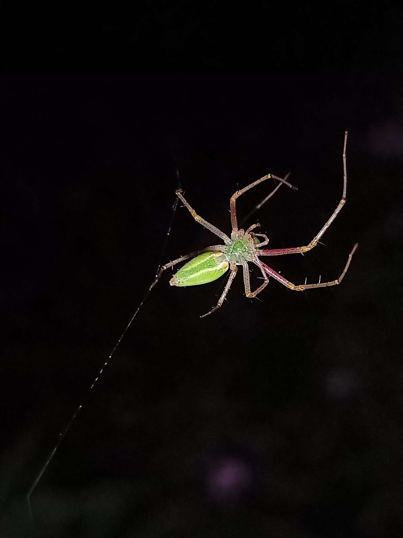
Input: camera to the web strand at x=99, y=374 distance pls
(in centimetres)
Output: 9.6 centimetres
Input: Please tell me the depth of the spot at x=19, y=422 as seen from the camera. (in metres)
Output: 0.095 metres
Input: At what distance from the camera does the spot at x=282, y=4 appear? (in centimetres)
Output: 9.0 centimetres
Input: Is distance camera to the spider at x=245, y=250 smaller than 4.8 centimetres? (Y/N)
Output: N
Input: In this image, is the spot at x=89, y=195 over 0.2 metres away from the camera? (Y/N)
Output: N
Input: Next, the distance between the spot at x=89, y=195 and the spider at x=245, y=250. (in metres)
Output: 0.030 metres
